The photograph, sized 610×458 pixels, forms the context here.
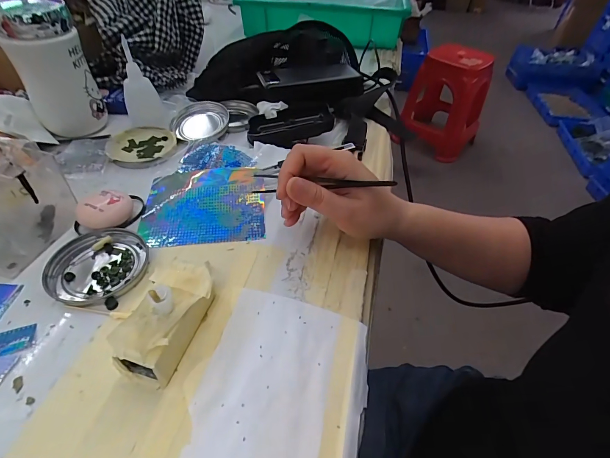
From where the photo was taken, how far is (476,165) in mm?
1945

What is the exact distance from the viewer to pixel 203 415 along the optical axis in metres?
0.213

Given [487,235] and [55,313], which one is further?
[487,235]

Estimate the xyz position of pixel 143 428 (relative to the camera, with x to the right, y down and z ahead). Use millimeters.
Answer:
(-101, 124, 207)

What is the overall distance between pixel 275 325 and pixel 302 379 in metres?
0.046

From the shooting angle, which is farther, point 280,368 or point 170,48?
point 170,48

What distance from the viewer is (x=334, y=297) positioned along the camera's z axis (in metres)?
0.281

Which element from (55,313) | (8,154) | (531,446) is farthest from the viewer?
(8,154)

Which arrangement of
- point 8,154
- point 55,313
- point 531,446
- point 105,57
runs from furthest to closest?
point 105,57 > point 8,154 > point 55,313 > point 531,446

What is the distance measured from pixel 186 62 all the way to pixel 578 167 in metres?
2.092

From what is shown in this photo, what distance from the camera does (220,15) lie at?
84.8cm

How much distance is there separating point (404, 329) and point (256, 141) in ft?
3.041

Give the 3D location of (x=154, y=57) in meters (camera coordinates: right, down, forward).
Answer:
(-0.229, -0.260, 0.504)

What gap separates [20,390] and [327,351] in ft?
0.679

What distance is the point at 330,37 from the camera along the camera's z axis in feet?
1.811

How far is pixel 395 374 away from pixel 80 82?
0.521m

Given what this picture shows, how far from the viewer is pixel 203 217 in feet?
1.108

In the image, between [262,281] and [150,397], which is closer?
[150,397]

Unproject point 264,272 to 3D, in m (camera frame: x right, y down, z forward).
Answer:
(-0.036, 0.039, 0.294)

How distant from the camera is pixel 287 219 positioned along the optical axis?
12.15 inches

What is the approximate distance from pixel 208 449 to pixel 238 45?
0.566 meters

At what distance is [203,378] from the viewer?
0.228m

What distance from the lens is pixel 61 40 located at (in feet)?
1.186
